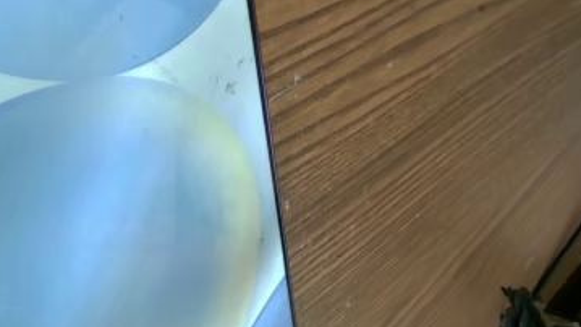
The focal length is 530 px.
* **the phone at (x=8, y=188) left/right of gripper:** left
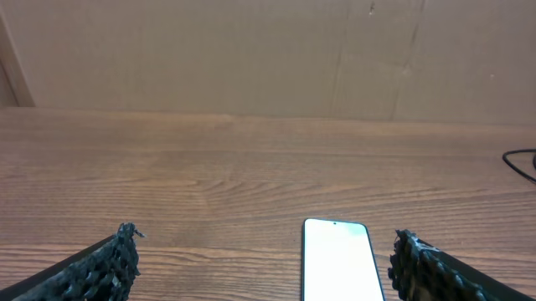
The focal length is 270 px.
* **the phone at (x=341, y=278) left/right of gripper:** right
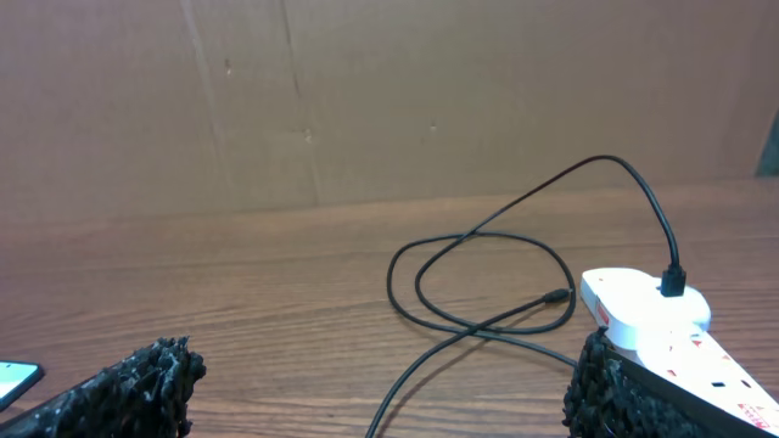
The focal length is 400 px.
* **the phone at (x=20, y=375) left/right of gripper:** left
